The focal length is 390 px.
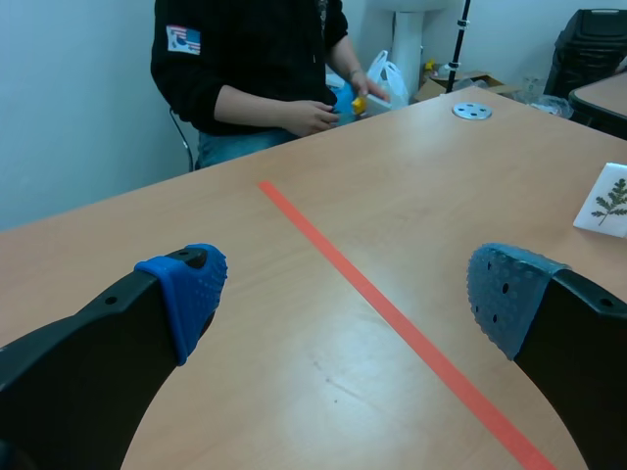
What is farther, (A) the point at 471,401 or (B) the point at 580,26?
(B) the point at 580,26

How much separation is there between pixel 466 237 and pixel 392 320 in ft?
0.56

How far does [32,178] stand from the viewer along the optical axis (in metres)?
0.84

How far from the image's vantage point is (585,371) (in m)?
0.09

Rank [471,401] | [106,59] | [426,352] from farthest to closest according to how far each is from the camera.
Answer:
1. [106,59]
2. [426,352]
3. [471,401]

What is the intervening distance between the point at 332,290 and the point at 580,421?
1.134 ft

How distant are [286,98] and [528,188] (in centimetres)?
60.8

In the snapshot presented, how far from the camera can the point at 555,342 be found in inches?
3.60

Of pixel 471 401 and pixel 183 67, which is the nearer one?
pixel 471 401

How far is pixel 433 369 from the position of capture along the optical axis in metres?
0.35

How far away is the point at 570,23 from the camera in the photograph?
6.664 feet

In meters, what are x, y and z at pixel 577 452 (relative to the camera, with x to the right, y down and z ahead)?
(0.204, 0.165, 0.298)

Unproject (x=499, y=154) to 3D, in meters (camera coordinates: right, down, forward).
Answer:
(0.309, -0.150, 0.649)

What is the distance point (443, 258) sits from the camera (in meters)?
0.46

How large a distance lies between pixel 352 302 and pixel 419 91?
2.35 m

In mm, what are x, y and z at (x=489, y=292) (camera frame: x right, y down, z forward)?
(51, 15, 114)

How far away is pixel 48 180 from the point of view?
872mm

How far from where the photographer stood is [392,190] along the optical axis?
57.5cm

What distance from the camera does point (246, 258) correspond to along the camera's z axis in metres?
0.47

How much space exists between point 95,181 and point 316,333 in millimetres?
828

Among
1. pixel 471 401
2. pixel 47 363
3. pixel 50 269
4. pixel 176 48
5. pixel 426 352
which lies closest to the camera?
pixel 47 363

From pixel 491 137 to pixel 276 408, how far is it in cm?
60.4

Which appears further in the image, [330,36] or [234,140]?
[330,36]
